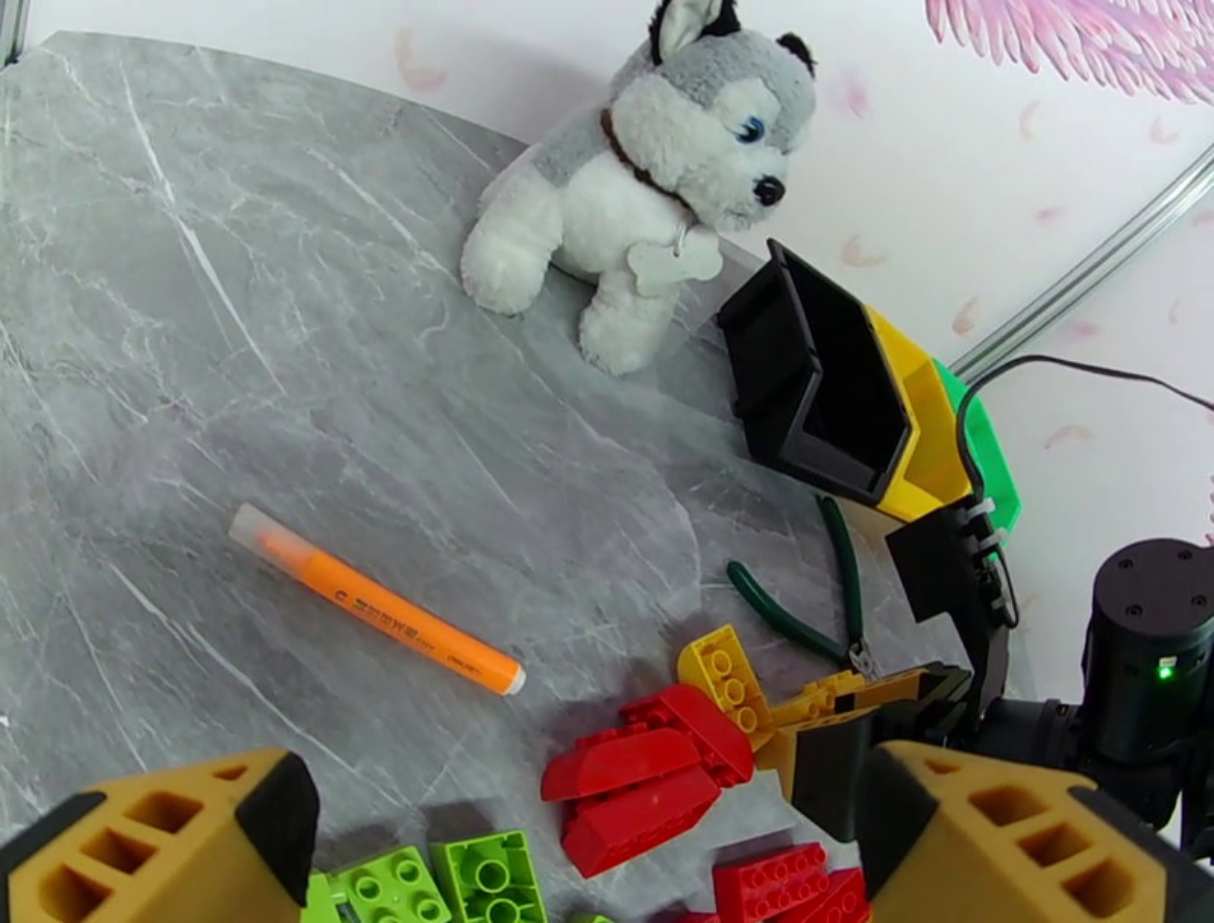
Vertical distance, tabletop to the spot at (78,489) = 0 mm
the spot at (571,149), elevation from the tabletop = 99 mm
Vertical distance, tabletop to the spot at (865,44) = 251 mm
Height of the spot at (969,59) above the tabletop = 323 mm
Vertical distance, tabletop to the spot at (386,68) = 21 mm
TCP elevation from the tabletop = 158 mm
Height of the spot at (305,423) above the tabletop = 0 mm
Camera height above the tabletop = 243 mm
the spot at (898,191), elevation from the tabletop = 157 mm
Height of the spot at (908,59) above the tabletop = 271 mm
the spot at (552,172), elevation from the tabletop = 84 mm
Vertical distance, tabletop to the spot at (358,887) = 23 mm
